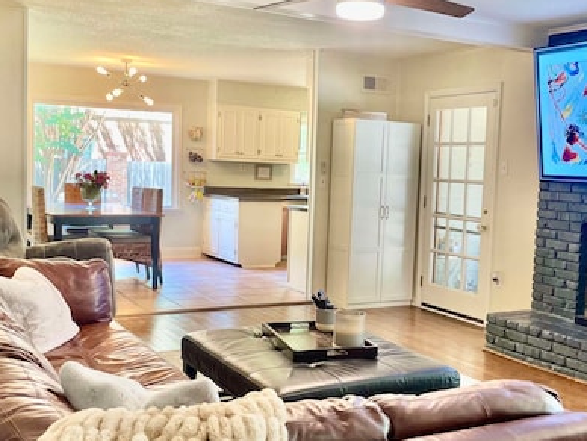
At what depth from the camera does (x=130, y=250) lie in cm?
723

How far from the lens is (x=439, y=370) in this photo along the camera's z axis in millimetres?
3270

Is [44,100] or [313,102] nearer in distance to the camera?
[313,102]

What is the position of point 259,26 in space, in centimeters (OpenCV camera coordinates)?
(-27, -155, 570)

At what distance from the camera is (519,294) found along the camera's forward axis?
5.76 metres

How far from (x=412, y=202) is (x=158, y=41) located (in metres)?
2.85

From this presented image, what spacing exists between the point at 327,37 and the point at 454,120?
4.65ft

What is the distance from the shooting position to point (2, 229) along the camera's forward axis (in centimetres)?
489

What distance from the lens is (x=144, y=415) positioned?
135cm

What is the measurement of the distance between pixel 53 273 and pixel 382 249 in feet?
11.5

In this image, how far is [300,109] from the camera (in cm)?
987

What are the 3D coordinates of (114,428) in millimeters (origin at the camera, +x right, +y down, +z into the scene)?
(-324, 377, 1295)

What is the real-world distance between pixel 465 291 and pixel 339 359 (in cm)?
326

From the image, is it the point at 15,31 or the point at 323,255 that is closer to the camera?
the point at 15,31

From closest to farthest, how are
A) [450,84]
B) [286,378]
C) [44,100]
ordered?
1. [286,378]
2. [450,84]
3. [44,100]

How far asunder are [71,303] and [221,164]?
5.98m

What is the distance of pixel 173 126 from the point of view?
958 centimetres

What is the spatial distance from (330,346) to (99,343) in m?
1.17

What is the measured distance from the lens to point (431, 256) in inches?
265

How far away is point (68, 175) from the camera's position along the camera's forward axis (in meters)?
9.25

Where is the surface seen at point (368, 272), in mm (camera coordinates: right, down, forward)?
(718, 492, 6688)

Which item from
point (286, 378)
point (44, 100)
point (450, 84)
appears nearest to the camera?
point (286, 378)

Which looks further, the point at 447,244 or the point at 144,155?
the point at 144,155
